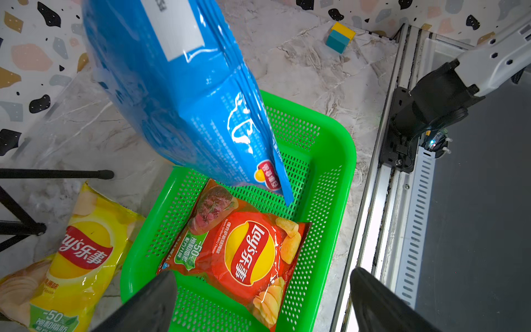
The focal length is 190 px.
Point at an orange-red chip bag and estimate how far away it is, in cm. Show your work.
Position in the image: (238, 246)
Edges: (187, 223), (290, 277)
Apparent size = sqrt((290 - 187)**2 + (277 - 223)**2) = 116 px
True size ~ 17.9 cm
Depth = focal length * true size / apparent size = 190 * 17.9 / 116 = 29.3 cm
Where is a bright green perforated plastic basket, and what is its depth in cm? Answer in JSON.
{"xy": [316, 144], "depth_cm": 36.1}
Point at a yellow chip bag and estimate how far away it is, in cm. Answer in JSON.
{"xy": [102, 224], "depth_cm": 29.3}
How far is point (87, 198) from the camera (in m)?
0.31
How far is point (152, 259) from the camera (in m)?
0.28
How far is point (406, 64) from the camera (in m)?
0.47
